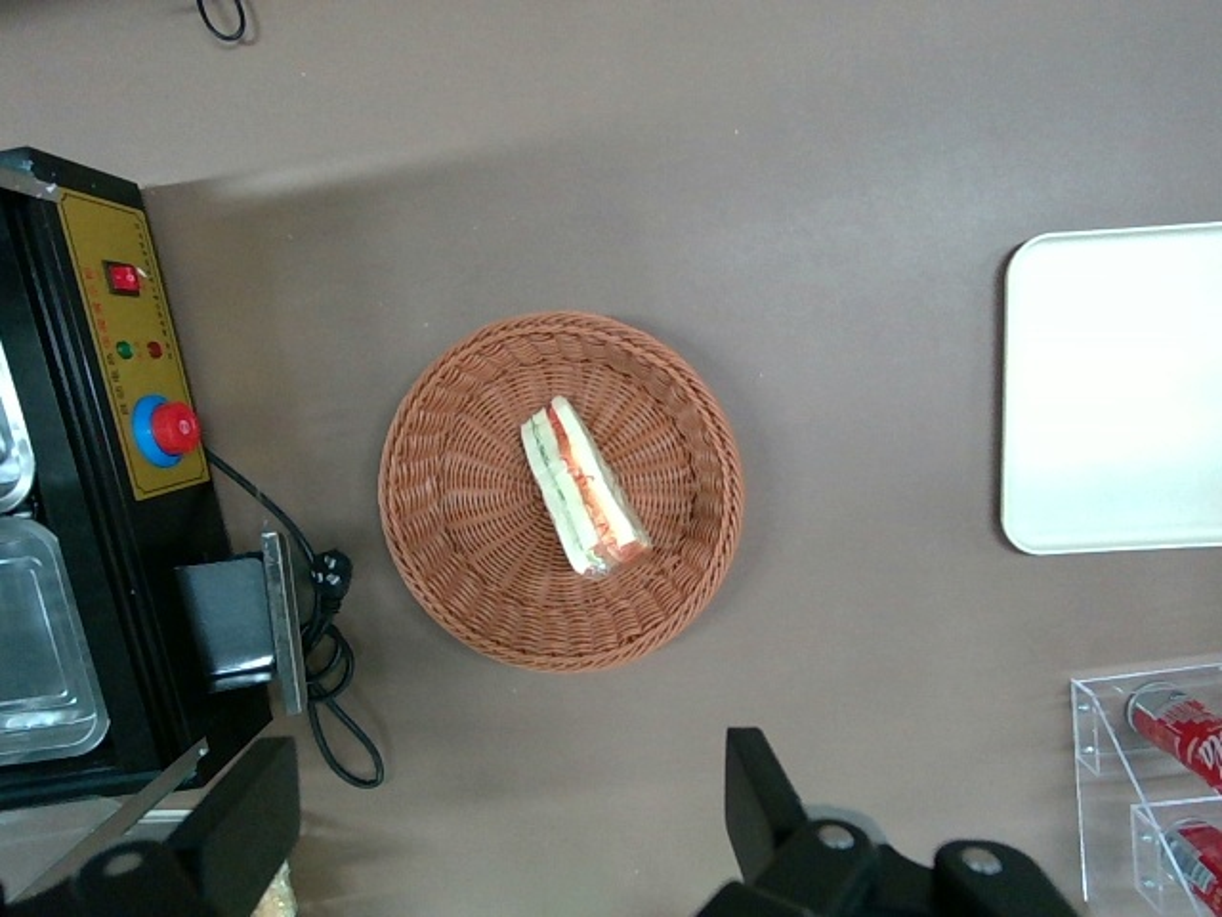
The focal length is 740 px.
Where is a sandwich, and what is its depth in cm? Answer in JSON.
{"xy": [583, 493], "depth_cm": 54.2}
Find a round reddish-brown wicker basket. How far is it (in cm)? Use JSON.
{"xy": [459, 497], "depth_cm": 63.3}
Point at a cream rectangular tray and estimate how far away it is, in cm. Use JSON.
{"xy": [1125, 383], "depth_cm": 60.6}
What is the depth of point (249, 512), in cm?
65.8
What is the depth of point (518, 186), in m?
0.60
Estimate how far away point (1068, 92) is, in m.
0.58
